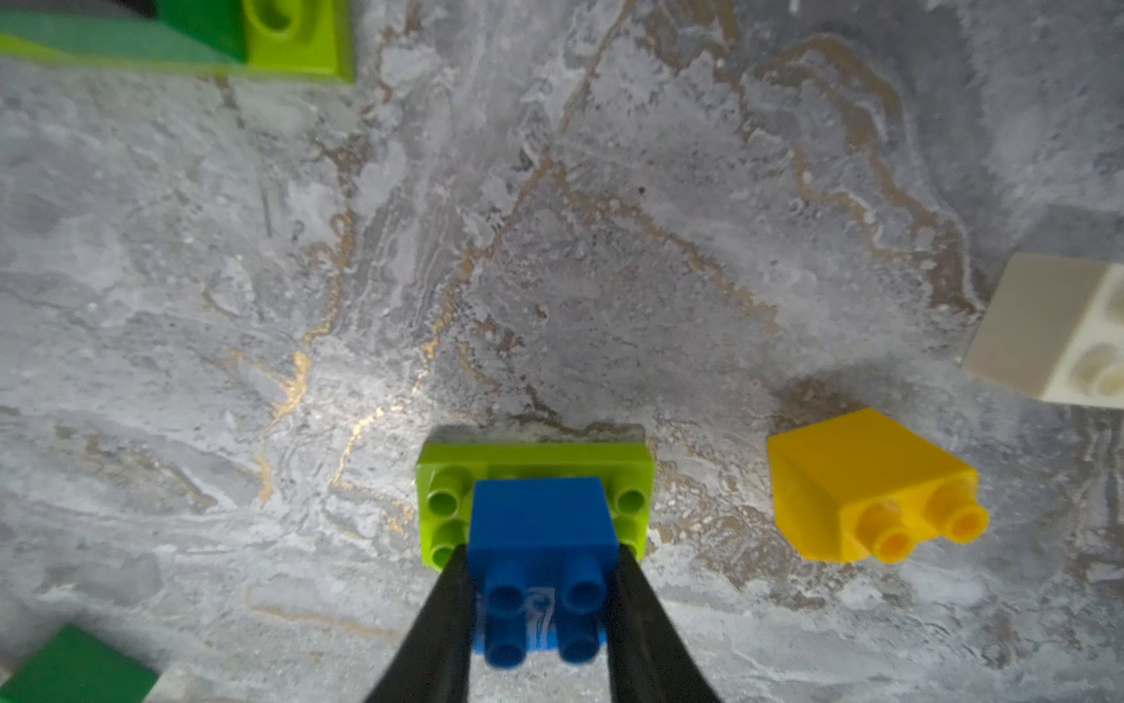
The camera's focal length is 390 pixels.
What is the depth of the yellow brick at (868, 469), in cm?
9.4
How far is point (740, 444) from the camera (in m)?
0.12
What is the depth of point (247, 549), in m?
0.12
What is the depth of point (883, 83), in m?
0.09
